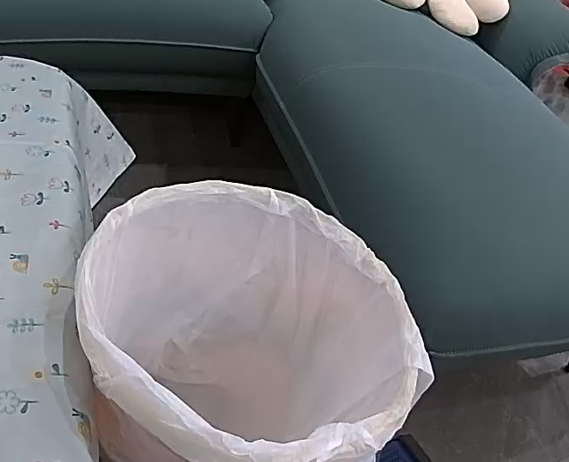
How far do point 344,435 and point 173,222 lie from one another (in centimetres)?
21.6

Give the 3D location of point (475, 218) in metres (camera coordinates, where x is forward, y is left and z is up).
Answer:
(0.679, -0.255, 0.022)

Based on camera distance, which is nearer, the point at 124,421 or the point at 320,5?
the point at 124,421

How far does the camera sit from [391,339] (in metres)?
0.40

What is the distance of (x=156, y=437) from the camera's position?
0.28 m

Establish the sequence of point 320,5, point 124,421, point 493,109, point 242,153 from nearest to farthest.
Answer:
point 124,421, point 493,109, point 320,5, point 242,153

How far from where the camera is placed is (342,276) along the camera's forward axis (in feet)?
1.47

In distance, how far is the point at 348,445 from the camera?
0.965 ft

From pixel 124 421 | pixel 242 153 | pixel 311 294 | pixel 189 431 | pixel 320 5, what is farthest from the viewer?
pixel 242 153

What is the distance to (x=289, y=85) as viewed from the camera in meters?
0.93

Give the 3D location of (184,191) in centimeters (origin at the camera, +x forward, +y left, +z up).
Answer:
(41.4, 7.7, 3.1)

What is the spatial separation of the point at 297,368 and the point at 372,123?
0.42m

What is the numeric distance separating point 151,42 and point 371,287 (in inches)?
29.70

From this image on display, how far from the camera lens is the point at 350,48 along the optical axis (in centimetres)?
95.4

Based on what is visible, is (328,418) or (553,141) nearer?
(328,418)

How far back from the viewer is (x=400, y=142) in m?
0.74

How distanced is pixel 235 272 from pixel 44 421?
0.24 metres

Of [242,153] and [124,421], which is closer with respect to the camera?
[124,421]

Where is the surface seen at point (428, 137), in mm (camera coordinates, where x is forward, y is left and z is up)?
(777, -220, 141)

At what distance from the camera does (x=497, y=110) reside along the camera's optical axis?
0.96 metres

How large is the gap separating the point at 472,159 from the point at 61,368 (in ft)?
2.22

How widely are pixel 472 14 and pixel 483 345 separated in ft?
3.44

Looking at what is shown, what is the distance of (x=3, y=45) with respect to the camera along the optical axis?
85.5cm
